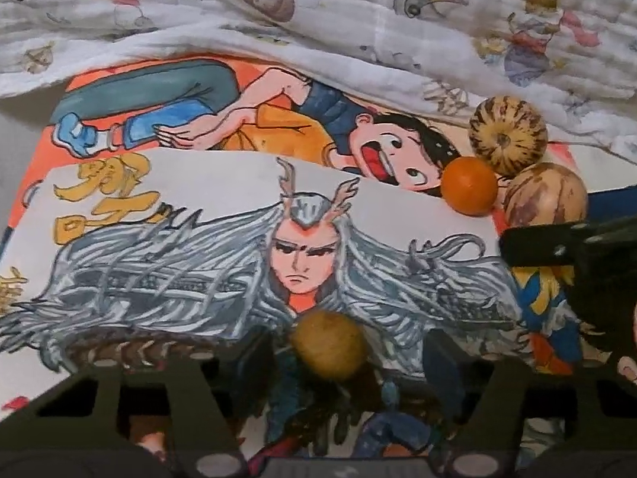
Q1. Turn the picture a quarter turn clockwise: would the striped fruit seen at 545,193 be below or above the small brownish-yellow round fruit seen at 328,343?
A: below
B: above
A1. A

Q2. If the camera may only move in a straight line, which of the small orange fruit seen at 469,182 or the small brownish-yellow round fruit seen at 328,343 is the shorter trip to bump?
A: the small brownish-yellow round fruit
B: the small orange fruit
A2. A

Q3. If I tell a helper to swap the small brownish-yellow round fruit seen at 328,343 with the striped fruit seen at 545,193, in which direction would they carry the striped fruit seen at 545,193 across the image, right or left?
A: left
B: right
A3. A

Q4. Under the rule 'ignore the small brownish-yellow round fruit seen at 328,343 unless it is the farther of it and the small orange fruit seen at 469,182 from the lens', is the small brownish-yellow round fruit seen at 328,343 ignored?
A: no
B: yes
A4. B

